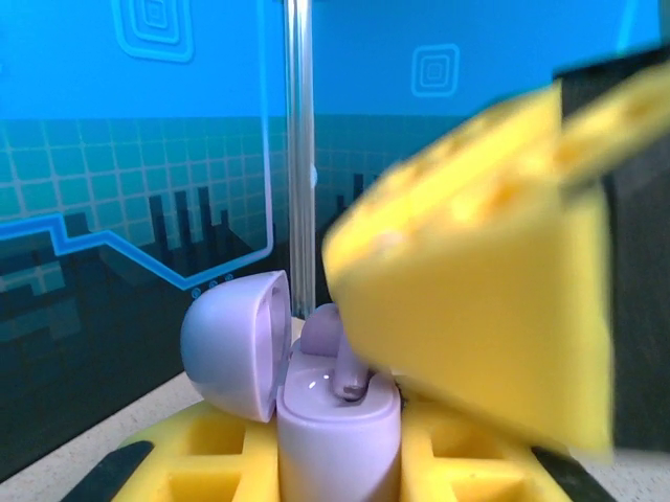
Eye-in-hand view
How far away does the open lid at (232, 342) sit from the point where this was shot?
About 5.8 centimetres.
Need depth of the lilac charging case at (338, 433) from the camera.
About 5.6 centimetres.
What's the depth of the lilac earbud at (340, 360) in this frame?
About 6.9 centimetres.
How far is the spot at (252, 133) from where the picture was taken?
About 71.1 centimetres.
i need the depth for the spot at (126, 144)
About 53.0 centimetres.
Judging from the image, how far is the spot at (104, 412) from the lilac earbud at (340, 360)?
About 63.0 centimetres.
